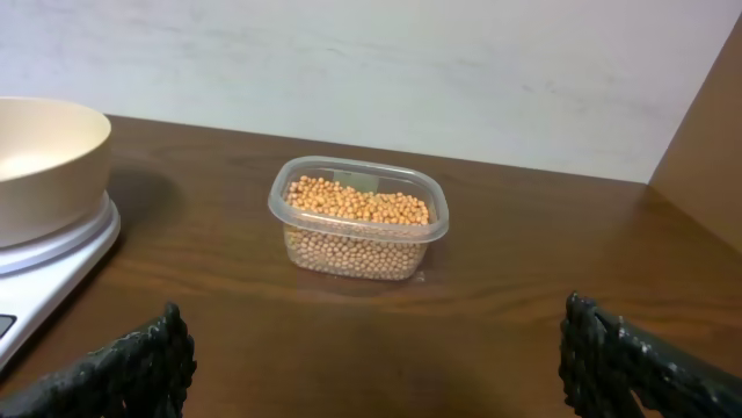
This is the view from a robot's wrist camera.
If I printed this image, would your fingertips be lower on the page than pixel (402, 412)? no
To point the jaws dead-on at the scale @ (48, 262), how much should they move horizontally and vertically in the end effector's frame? 24.4 centimetres left / 8.5 centimetres down
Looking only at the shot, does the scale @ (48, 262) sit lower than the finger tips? no
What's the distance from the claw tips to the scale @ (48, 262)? 30.7 centimetres
